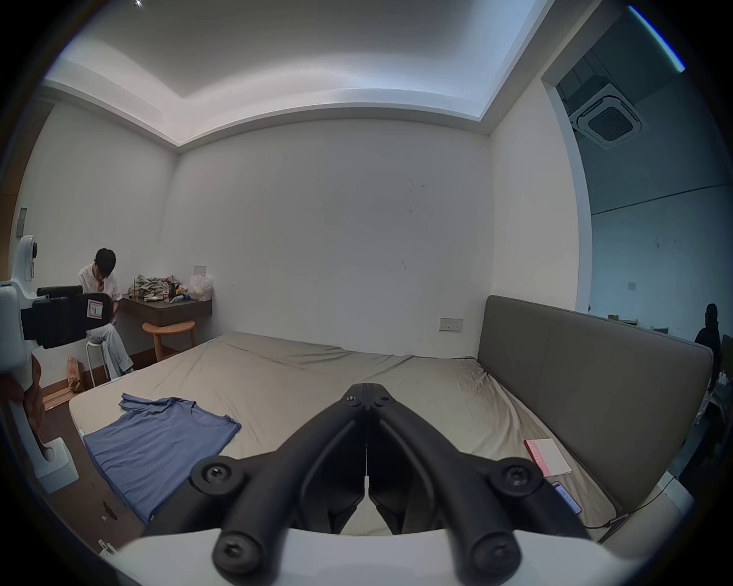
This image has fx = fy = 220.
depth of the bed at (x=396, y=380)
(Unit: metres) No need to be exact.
1.1 meters

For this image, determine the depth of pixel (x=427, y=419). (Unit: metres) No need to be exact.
0.8 meters

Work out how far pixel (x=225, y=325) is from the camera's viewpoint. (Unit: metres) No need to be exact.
1.6 meters

